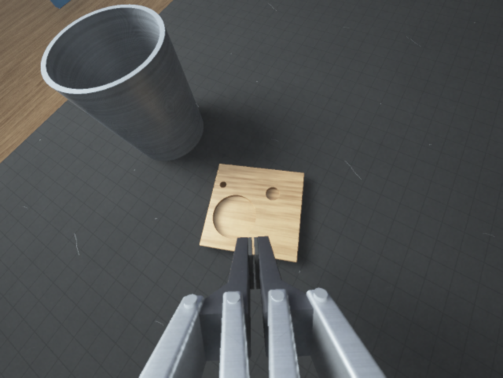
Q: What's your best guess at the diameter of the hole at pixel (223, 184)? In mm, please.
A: 7 millimetres.
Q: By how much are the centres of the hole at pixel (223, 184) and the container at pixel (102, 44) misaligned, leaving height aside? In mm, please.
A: 107 millimetres.
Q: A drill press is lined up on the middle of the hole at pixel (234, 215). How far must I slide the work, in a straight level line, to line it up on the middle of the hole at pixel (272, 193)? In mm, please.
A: 43 millimetres.
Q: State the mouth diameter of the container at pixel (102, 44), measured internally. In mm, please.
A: 87 millimetres.
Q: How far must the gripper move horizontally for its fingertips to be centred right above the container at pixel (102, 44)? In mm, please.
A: 181 millimetres.
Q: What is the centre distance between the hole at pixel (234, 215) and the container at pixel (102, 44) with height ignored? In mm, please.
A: 140 millimetres.
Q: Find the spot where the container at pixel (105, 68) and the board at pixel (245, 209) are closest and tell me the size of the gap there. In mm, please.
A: 44 millimetres.
